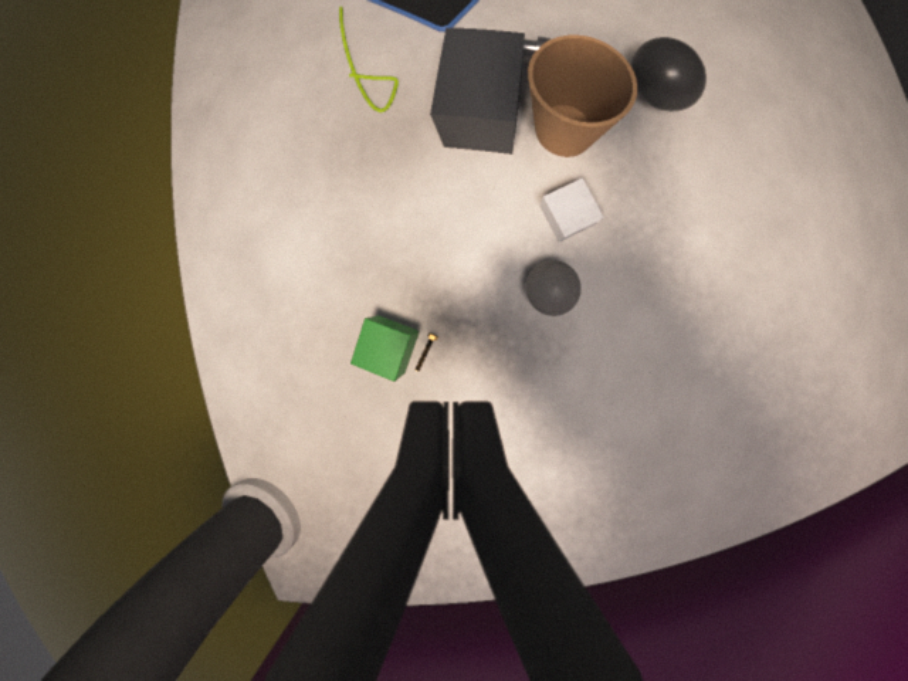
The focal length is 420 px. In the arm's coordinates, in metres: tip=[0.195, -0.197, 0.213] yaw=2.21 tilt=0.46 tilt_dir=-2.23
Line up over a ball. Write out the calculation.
Ball: pixel (554, 288)
Spot straight below the gripper: (483, 343)
Error right in the image ≈ 0.051 m
Error up in the image ≈ 0.045 m
Image right, in the arm's axes = (cos(yaw), sin(yaw)) = (cos(2.21), sin(2.21)) = (-0.597, 0.803)
Image up, in the arm's axes = (-sin(yaw), cos(yaw)) = (-0.803, -0.597)
Move = error right · image right + error up · image up = 0.051 · (-0.597, 0.803) + 0.045 · (-0.803, -0.597) = (-0.067, 0.014) m
Goal = tip + move = (0.195, -0.197) + (-0.067, 0.014) = (0.128, -0.183) m
Length of the move = √((-0.067)² + 0.014²) = 0.068 m
Lined up to begin with (within 0.02 m)? 0.068 ≥ 0.02, so no
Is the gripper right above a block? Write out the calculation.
Block: pixel (385, 348)
Spot straight below the gripper: (483, 343)
Error right in the image ≈ -0.073 m
Error up in the image ≈ -0.001 m
Image right, in the arm's axes = (cos(yaw), sin(yaw)) = (cos(2.21), sin(2.21)) = (-0.597, 0.803)
Image up, in the arm's axes = (-sin(yaw), cos(yaw)) = (-0.803, -0.597)
Move = error right · image right + error up · image up = -0.073 · (-0.597, 0.803) + (-0.001) · (-0.803, -0.597) = (0.044, -0.058) m
Goal = tip + move = (0.195, -0.197) + (0.044, -0.058) = (0.239, -0.255) m
Length of the move = √(0.044² + (-0.058)²) = 0.073 m
Lined up (within 0.02 m)? 0.073 ≥ 0.02, so no
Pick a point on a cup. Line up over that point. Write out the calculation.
Cup: pixel (578, 92)
Spot straight below the gripper: (483, 343)
Error right in the image ≈ 0.077 m
Error up in the image ≈ 0.207 m
Image right, in the arm's axes = (cos(yaw), sin(yaw)) = (cos(2.21), sin(2.21)) = (-0.597, 0.803)
Image up, in the arm's axes = (-sin(yaw), cos(yaw)) = (-0.803, -0.597)
Move = error right · image right + error up · image up = 0.077 · (-0.597, 0.803) + 0.207 · (-0.803, -0.597) = (-0.212, -0.062) m
Goal = tip + move = (0.195, -0.197) + (-0.212, -0.062) = (-0.017, -0.259) m
Length of the move = √((-0.212)² + (-0.062)²) = 0.221 m
Lined up to begin with (within 0.02 m)? 0.221 ≥ 0.02, so no
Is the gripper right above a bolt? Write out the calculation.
Bolt: pixel (426, 351)
Spot straight below the gripper: (483, 343)
Error right in the image ≈ -0.046 m
Error up in the image ≈ -0.007 m
Image right, in the arm's axes = (cos(yaw), sin(yaw)) = (cos(2.21), sin(2.21)) = (-0.597, 0.803)
Image up, in the arm's axes = (-sin(yaw), cos(yaw)) = (-0.803, -0.597)
Move = error right · image right + error up · image up = -0.046 · (-0.597, 0.803) + (-0.007) · (-0.803, -0.597) = (0.033, -0.033) m
Goal = tip + move = (0.195, -0.197) + (0.033, -0.033) = (0.228, -0.230) m
Length of the move = √(0.033² + (-0.033)²) = 0.047 m
Lined up (within 0.02 m)? 0.047 ≥ 0.02, so no
